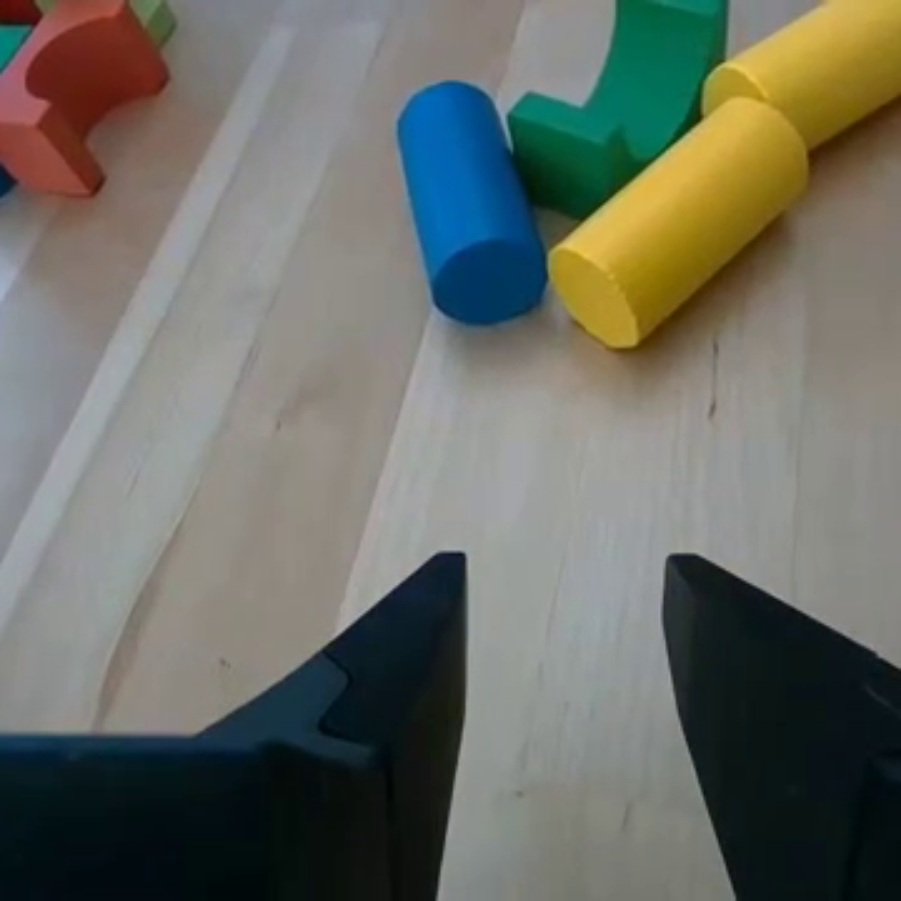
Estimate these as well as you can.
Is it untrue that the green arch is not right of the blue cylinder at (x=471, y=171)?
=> yes
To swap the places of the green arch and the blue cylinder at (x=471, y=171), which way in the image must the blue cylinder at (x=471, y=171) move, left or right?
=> right
